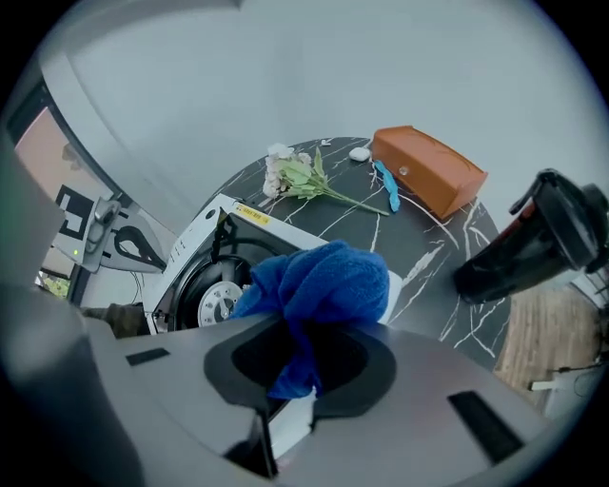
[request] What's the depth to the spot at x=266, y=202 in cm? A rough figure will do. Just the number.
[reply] 34
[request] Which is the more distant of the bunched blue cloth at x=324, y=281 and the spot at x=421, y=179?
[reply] spot at x=421, y=179
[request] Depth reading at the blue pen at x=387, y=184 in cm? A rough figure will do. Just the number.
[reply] 28
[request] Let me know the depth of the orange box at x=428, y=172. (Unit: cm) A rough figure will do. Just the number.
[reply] 20
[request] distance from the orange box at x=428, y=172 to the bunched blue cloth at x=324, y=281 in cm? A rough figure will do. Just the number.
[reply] 29
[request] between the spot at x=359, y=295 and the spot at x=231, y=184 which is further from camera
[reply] spot at x=231, y=184
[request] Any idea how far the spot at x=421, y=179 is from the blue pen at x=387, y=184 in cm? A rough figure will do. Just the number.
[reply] 7
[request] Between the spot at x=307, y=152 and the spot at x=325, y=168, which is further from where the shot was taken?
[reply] spot at x=307, y=152
